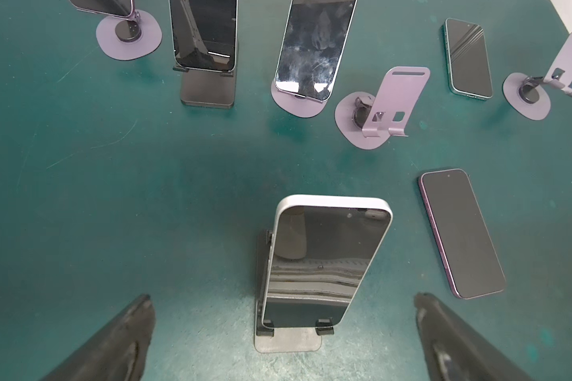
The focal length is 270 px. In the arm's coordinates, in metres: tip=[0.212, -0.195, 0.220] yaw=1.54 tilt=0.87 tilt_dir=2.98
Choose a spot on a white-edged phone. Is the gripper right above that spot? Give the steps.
White-edged phone: at (323, 261)
Where the gripper would land: (250, 291)
Gap right in the picture ≈ 0.042 m
Gap up in the picture ≈ 0.021 m
Picture right, in the arm's axes = (cos(yaw), sin(yaw)) = (cos(1.54), sin(1.54)) = (0.031, 1.000)
Picture up, in the arm's axes = (-sin(yaw), cos(yaw)) = (-1.000, 0.031)
Move = gap right · picture right + gap up · picture up = 0.042 · (0.031, 1.000) + 0.021 · (-1.000, 0.031) = (-0.020, 0.043) m
Goal = tip + move = (0.212, -0.195) + (-0.020, 0.043) = (0.192, -0.152) m
Distance to move = √((-0.020)² + 0.043²) = 0.047 m
Lined up (within 0.02 m)? 0.047 ≥ 0.02, so no
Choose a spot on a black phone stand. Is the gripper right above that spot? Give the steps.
Black phone stand: at (288, 339)
Where the gripper would land: (250, 291)
Gap right in the picture ≈ 0.040 m
Gap up in the picture ≈ -0.043 m
Picture right, in the arm's axes = (cos(yaw), sin(yaw)) = (cos(1.54), sin(1.54)) = (0.031, 1.000)
Picture up, in the arm's axes = (-sin(yaw), cos(yaw)) = (-1.000, 0.031)
Move = gap right · picture right + gap up · picture up = 0.040 · (0.031, 1.000) + (-0.043) · (-1.000, 0.031) = (0.044, 0.039) m
Goal = tip + move = (0.212, -0.195) + (0.044, 0.039) = (0.256, -0.156) m
Distance to move = √(0.044² + 0.039²) = 0.059 m
Lined up (within 0.02 m)? 0.059 ≥ 0.02, so no
